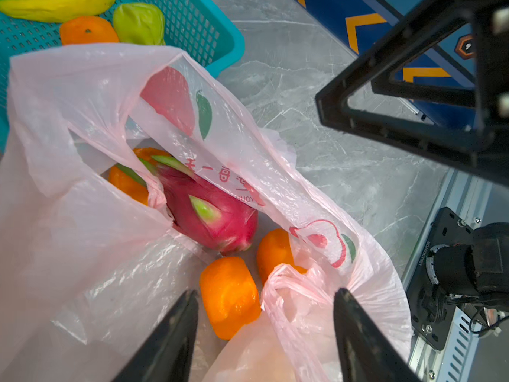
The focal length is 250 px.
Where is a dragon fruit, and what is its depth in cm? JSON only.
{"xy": [212, 217], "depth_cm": 24.8}
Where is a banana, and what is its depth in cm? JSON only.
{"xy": [56, 7], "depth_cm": 35.3}
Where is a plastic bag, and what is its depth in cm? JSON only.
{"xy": [81, 265], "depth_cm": 13.1}
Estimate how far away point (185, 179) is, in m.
0.259
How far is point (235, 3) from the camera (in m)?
0.490
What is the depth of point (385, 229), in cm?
39.7
